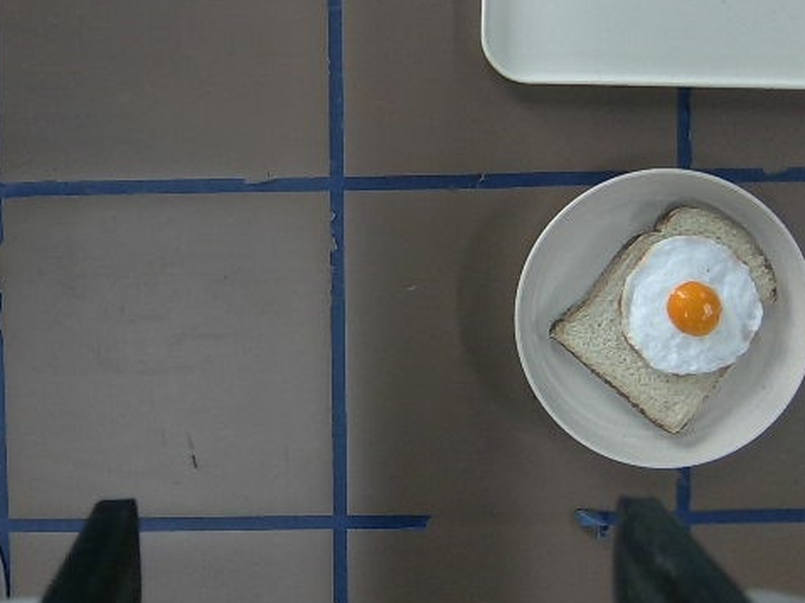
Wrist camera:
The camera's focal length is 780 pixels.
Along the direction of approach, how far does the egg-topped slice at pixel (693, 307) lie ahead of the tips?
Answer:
0.349 meters
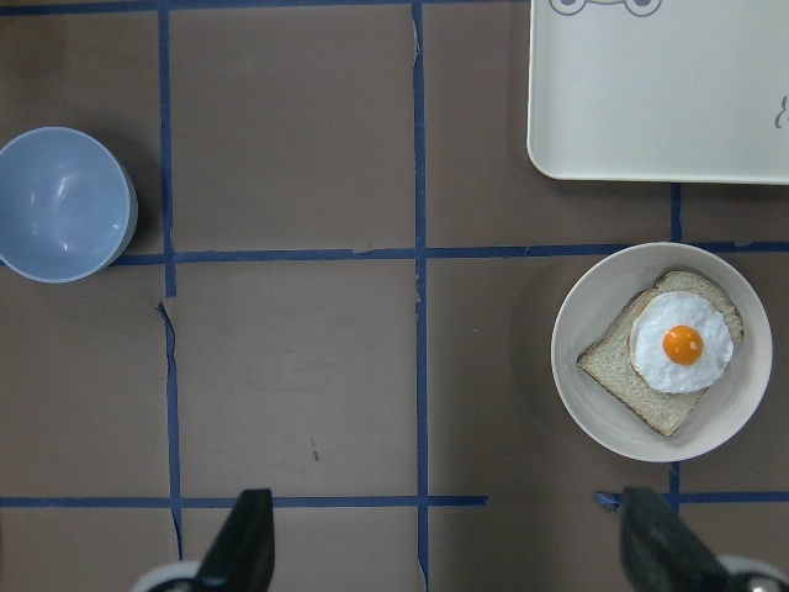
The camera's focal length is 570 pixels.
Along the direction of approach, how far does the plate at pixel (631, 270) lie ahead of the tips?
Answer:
0.375 meters
